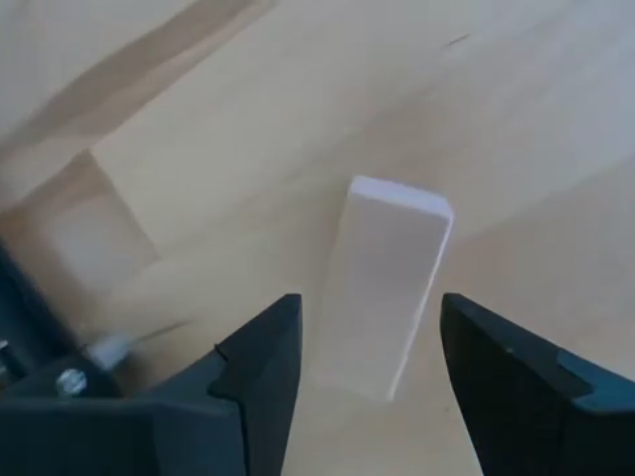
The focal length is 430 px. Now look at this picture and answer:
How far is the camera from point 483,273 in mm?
146

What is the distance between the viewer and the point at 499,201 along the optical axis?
138 millimetres

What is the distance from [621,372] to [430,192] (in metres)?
0.094

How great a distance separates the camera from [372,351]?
15.4 centimetres

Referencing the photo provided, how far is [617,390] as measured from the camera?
6.1 centimetres

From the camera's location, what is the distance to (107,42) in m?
0.145

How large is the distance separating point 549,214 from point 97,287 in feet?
0.556

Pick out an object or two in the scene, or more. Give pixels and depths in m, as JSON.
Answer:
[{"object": "pale tan bar block", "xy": [382, 280], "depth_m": 0.144}]

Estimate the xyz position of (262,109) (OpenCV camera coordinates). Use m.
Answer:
(-0.018, -0.043, 0.143)

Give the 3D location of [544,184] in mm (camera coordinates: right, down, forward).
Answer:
(72, -17, 135)

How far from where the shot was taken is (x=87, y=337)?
0.179m

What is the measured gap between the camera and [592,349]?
147mm

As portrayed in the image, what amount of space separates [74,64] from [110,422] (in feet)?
0.497

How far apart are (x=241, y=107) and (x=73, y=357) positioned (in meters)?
0.113

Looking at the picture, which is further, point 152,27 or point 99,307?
point 99,307

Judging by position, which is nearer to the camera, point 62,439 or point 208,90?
point 62,439

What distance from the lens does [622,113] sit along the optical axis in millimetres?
126

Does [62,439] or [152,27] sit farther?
[152,27]
